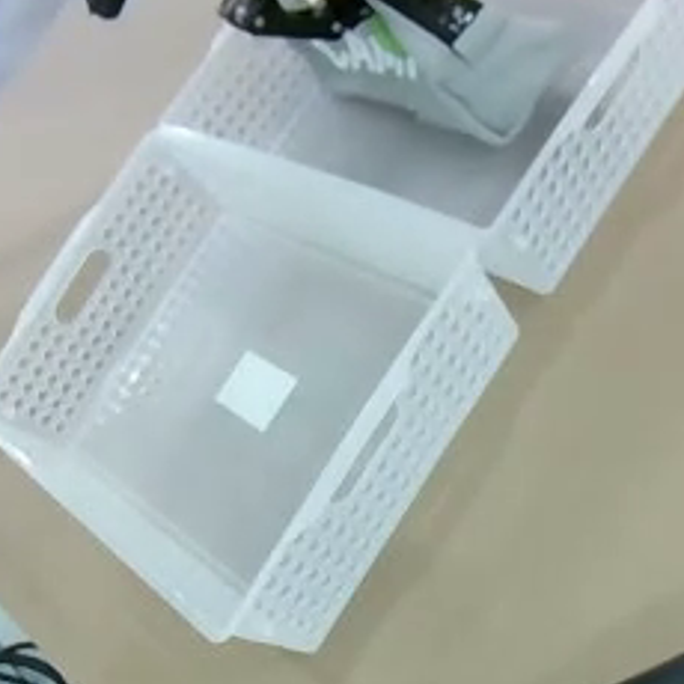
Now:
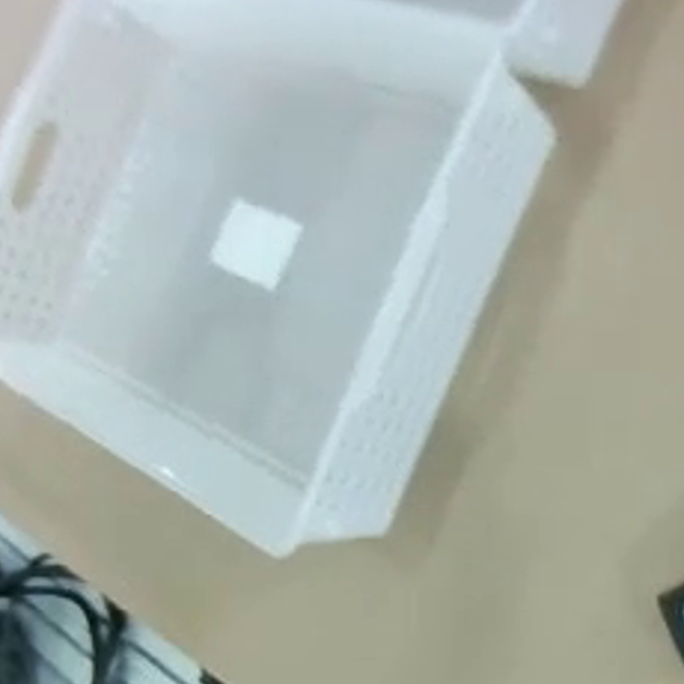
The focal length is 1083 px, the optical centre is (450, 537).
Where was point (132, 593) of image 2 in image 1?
[93, 681]
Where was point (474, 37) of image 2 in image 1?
[457, 234]
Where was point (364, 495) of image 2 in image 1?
[301, 610]
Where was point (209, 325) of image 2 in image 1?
[201, 453]
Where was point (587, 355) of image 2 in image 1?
[510, 523]
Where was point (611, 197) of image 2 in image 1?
[555, 393]
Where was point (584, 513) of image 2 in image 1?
[483, 657]
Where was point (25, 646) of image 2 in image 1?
out of view
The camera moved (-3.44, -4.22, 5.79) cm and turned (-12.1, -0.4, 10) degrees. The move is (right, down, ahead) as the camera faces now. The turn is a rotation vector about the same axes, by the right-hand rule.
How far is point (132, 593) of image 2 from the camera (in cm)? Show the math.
In image 1: (93, 681)
Lens distortion: too large to triangulate
Depth ≈ 55.1 cm
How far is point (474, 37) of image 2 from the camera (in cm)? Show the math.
In image 1: (457, 234)
Lens distortion: too large to triangulate
Depth ≈ 37.8 cm
